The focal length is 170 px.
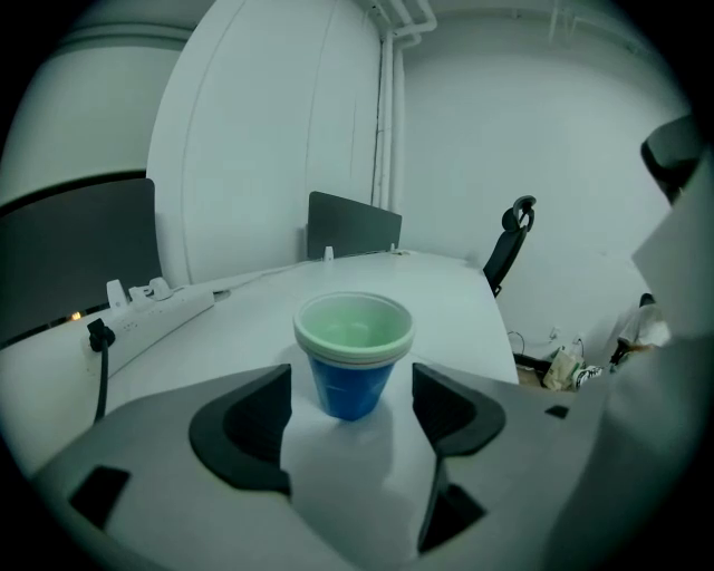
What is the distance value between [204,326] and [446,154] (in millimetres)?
1511

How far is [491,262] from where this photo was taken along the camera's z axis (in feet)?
2.494

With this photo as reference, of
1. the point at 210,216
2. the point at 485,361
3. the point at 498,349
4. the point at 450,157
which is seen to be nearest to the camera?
the point at 485,361

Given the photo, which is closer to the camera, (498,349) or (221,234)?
(498,349)

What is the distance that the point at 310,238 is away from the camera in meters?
0.561

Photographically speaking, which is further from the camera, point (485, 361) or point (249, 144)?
point (249, 144)

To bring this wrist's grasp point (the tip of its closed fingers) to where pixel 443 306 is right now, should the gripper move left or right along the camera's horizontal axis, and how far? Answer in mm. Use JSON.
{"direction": "right", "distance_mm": 171}

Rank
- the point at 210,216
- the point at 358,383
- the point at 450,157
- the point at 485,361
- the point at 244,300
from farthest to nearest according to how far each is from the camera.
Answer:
the point at 450,157 > the point at 210,216 > the point at 244,300 > the point at 485,361 > the point at 358,383

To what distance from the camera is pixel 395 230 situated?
1.074m

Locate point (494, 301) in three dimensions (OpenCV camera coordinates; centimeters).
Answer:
(35.7, 4.2, 36.3)

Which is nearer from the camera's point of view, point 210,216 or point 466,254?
point 210,216

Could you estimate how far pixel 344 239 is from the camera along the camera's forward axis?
0.700 metres

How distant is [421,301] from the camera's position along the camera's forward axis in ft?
1.114

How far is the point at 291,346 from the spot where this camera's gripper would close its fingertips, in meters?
0.116

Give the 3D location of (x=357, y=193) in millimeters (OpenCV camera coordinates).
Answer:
(10, -519, 886)

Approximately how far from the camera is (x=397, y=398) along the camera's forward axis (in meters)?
0.131

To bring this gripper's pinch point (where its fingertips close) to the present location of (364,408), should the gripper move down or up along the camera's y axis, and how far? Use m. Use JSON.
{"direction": "down", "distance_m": 0.036}

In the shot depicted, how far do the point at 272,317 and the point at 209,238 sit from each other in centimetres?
36.9

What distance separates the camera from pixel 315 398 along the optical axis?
12.6cm

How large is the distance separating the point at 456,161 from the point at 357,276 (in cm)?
118.3

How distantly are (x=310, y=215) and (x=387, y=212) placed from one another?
0.550m

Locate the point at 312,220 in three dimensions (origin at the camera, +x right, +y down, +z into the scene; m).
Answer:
(-0.145, -0.221, 0.544)

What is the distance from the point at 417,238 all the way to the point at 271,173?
1042 millimetres

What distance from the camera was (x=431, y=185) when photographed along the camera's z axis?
1.054 meters

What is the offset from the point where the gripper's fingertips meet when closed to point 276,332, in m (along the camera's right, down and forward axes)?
(-0.113, 0.010, 0.098)

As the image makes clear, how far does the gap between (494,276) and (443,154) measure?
964 mm

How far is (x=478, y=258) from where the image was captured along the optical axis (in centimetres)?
104.6
